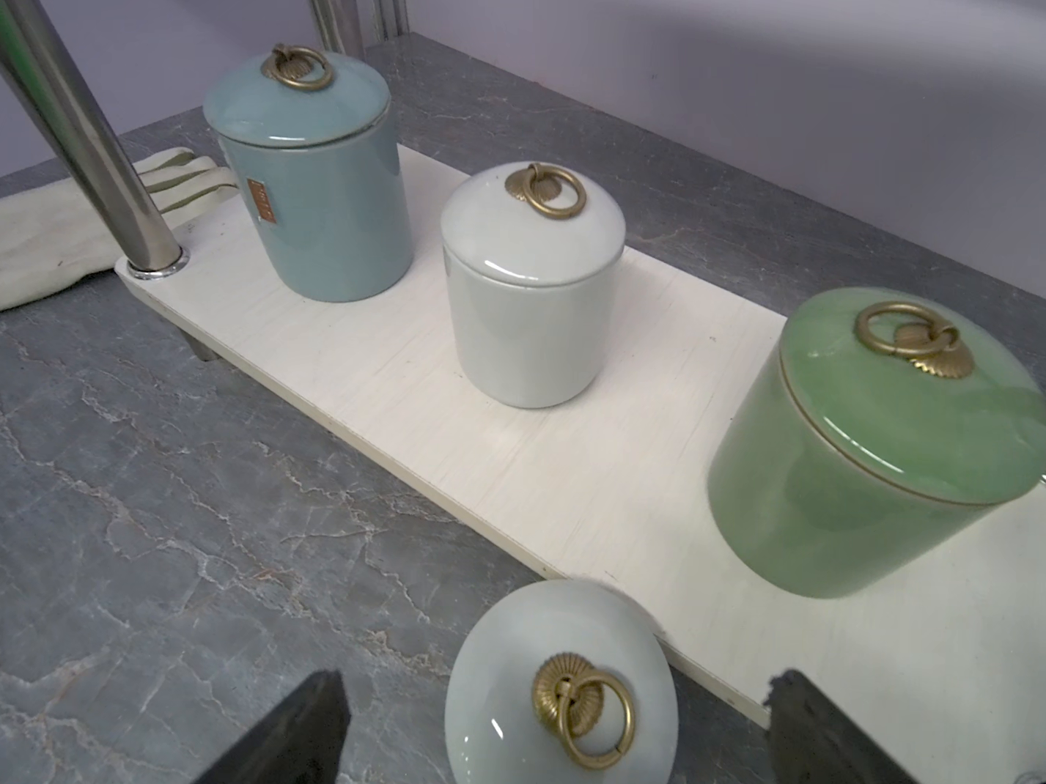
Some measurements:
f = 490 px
For a 0.04 metres opening, is the white glossy ceramic canister at (529,223) narrow enough?
Answer: No
Which is the closer of the two, the white glossy ceramic canister at (529,223) or the olive green tea canister at (891,431)?
Answer: the olive green tea canister
Give the 3D distance separating the olive green tea canister at (891,431) and the white glossy ceramic canister at (529,223).
Answer: 0.133 metres
